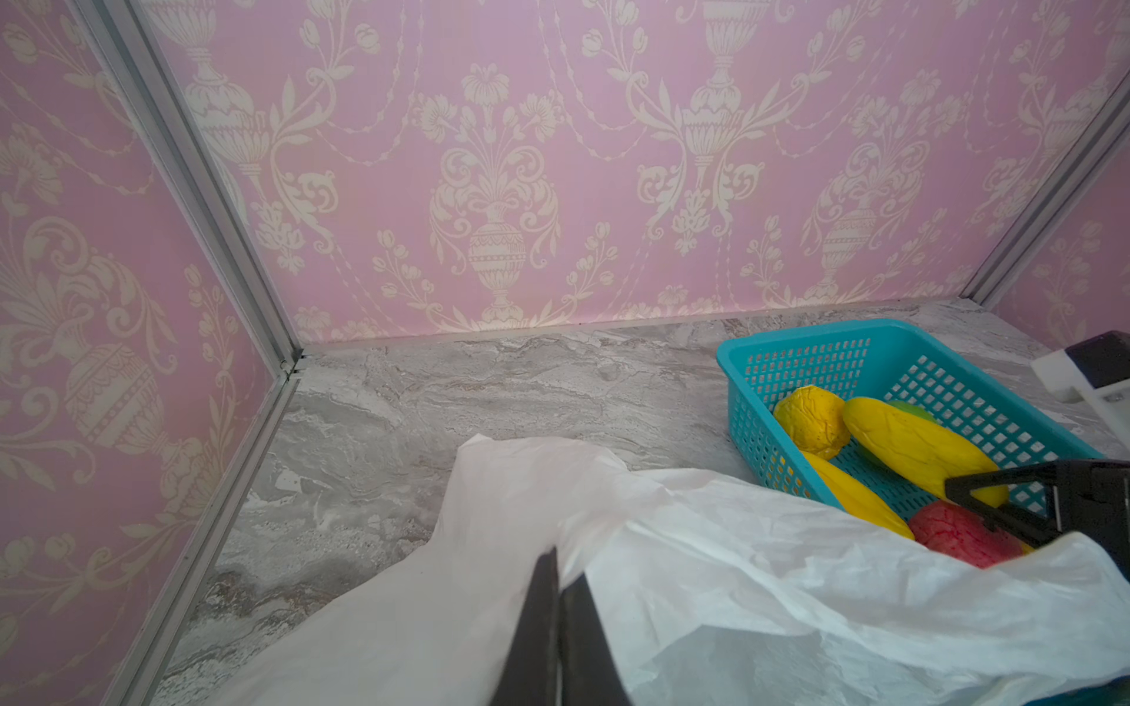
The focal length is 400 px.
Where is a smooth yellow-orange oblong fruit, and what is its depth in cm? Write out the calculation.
Pixel: (920, 449)
Edge pixels: (901, 475), (930, 421)
Span in the image = sqrt((930 - 901)^2 + (475 - 421)^2) = 61 px
Physical span ≈ 5.4 cm
Distance from the camera = focal length * physical span / span in the image = 400 * 5.4 / 61 = 35.4 cm
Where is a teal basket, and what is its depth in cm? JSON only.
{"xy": [880, 359], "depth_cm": 48.4}
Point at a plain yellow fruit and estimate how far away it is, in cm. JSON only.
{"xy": [810, 413], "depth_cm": 42.3}
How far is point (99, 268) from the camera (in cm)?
34.5
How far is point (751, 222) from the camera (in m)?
0.593
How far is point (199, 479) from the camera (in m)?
0.436
